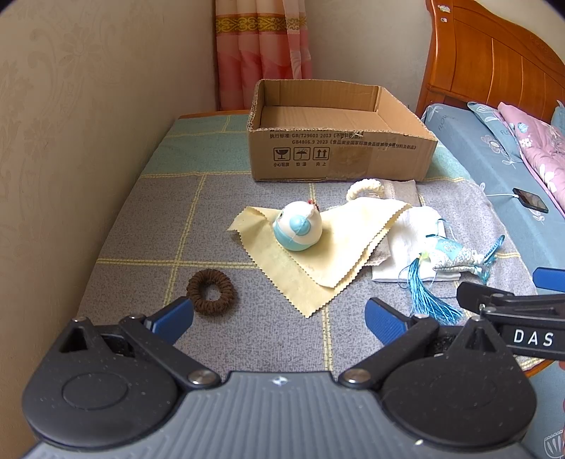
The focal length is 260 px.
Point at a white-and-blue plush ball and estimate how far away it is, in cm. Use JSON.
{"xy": [297, 228], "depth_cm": 23.0}
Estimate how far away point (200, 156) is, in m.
0.385
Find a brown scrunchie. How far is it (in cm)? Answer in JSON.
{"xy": [203, 278], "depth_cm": 23.1}
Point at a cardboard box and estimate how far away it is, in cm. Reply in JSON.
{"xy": [313, 131], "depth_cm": 28.2}
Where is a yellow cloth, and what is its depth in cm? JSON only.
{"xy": [310, 276], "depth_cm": 24.5}
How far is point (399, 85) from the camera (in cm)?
109.3
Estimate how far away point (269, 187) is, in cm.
33.2
